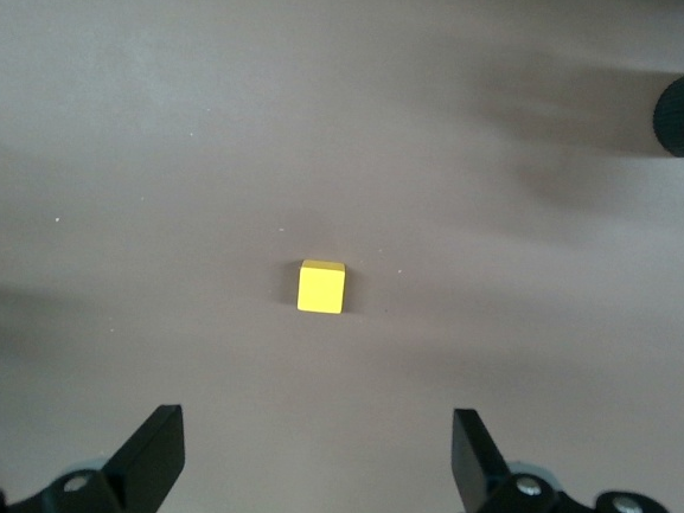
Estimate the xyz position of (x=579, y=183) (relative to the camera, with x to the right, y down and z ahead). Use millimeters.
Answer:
(286, -89, 544)

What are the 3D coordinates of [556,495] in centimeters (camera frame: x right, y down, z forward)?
(4.8, 5.4, 10.1)

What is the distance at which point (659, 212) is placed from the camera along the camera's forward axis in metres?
0.550

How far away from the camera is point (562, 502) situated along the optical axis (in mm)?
101

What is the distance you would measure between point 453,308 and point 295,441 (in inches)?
10.63

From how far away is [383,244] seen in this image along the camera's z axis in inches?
21.93

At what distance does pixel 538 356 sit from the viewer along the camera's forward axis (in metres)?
0.583

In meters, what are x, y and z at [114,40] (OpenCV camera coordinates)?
(-0.256, -0.243, 0.515)

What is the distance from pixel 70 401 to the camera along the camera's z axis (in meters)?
0.595

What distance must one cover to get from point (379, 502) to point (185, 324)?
35.5cm

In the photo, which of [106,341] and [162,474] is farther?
[106,341]

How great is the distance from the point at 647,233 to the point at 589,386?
20.9 centimetres

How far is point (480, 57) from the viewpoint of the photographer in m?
0.518

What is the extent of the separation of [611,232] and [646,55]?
209 millimetres

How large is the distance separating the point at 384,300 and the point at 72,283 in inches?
15.09

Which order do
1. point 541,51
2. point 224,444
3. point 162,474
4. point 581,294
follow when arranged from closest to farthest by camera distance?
point 162,474 → point 541,51 → point 581,294 → point 224,444

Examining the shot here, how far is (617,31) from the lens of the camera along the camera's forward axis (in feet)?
1.683

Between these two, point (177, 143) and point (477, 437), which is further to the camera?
point (177, 143)

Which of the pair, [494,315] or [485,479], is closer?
[485,479]

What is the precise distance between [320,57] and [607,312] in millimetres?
472

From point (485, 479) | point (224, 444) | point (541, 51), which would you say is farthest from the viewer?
point (224, 444)

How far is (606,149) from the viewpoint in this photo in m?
0.537

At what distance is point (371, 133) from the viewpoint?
0.533 meters
